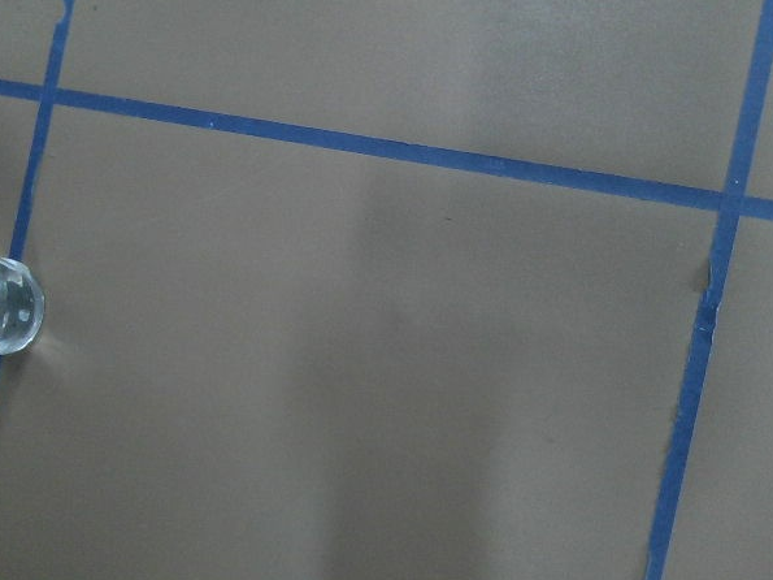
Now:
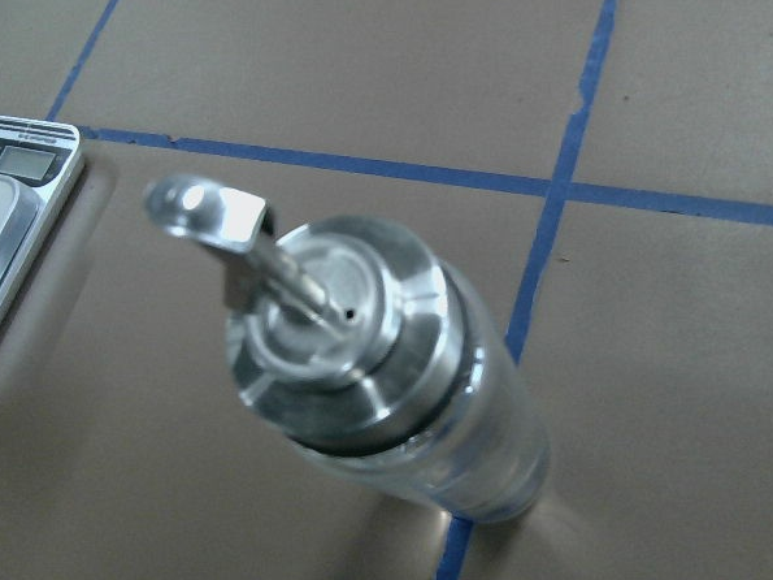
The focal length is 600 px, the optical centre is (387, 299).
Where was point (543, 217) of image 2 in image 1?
[38, 120]
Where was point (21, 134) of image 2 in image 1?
out of view
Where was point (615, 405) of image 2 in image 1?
[84, 266]
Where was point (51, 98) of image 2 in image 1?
out of view
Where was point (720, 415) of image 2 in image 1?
[144, 268]
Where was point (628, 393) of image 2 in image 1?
[92, 257]
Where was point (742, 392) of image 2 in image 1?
[157, 251]
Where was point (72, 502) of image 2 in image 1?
out of view
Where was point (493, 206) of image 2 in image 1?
[3, 110]
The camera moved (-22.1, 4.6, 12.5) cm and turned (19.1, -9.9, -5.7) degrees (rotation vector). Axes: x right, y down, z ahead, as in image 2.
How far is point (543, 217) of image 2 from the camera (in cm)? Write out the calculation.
Match in image 1: (38, 120)
Lens distortion: small
Without the rotation = (38, 120) rotated by (-19.1, 9.9, 5.7) degrees = (185, 306)
Disparity in x = 185 − 543 = -358 px
Pixels from centre = 185 − 387 = -202 px
Depth = (focal length × move right − pixels from centre × move ahead) ÷ disparity = (600 × (-22.1) − (-202) × 12.5) ÷ (-358) = (-13260 − (-2525)) ÷ (-358) = -10735 ÷ (-358) = 30.0 cm
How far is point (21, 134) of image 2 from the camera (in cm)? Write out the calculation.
Match in image 1: out of view, so can't triangulate
Depth ≈ 43.1 cm
